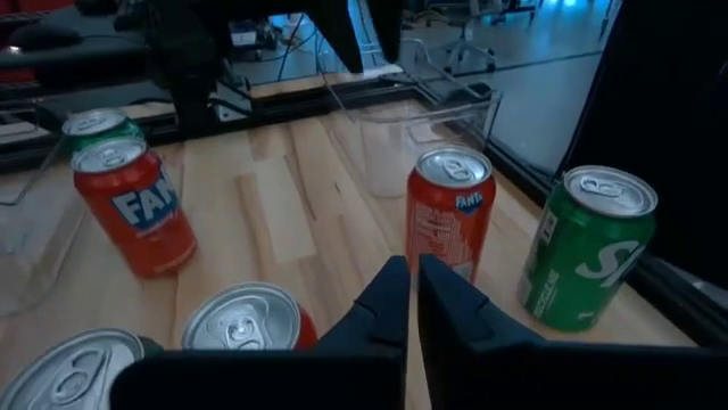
Nudge the red soda can near column 251, row 318 a little rightward in the picture: are the green can near column 595, row 231 and the red soda can near column 251, row 318 then closer together or further apart?
(a) further apart
(b) closer together
b
Of the two upright gridlines in a rule-of-thirds overlay, which one, right or left, is more distant from the red soda can near column 251, row 318?
(a) right
(b) left
a
Could a small leftward step, from the camera's view, help line the gripper up with the green can near column 595, row 231?
(a) yes
(b) no
b
